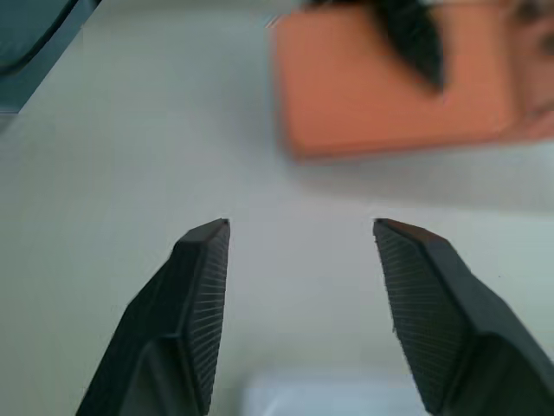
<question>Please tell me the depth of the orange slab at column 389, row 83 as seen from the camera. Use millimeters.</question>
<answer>164</answer>
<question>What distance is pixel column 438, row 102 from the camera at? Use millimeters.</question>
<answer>163</answer>
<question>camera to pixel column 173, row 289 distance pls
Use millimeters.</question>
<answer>66</answer>
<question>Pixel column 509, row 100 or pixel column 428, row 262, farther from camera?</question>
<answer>pixel column 509, row 100</answer>
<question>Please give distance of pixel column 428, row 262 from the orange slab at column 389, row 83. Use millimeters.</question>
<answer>121</answer>
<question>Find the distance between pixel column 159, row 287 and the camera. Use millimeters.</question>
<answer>67</answer>
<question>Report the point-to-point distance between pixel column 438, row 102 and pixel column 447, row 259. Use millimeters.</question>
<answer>120</answer>
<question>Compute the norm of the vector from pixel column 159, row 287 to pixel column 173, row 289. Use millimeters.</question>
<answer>3</answer>
